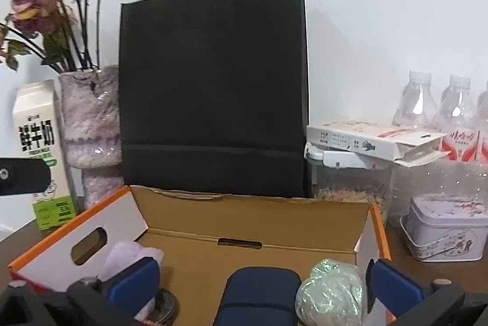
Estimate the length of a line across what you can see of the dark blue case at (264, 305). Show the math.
Real span ≈ 6.7 cm
Edges: (219, 302), (295, 307)
Span in pixels = sqrt((295 - 219)^2 + (307 - 302)^2) = 76 px
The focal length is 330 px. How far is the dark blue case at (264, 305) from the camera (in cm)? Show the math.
Depth = focal length * real span / span in pixels = 330 * 6.7 / 76 = 29.1 cm
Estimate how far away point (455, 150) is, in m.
0.397
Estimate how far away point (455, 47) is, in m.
0.393
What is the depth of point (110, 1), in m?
0.469
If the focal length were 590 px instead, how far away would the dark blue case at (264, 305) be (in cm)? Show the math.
Depth = focal length * real span / span in pixels = 590 * 6.7 / 76 = 52.0 cm
